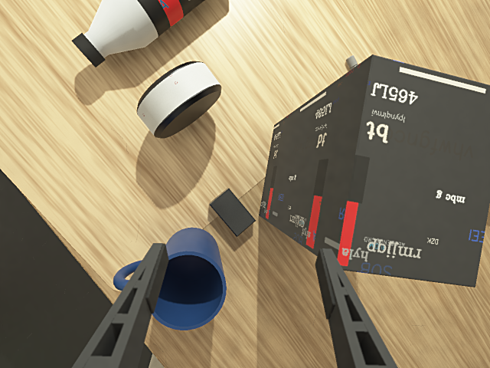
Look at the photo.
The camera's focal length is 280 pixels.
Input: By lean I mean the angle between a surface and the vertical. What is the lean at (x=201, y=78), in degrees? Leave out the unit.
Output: 53
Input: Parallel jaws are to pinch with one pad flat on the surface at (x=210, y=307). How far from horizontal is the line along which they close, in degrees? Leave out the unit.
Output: 0
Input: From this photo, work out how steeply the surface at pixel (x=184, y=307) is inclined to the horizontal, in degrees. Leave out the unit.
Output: 90
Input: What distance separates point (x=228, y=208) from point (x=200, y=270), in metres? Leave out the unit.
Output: 0.082
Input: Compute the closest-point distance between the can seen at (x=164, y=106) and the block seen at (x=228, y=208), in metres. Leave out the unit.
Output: 0.085
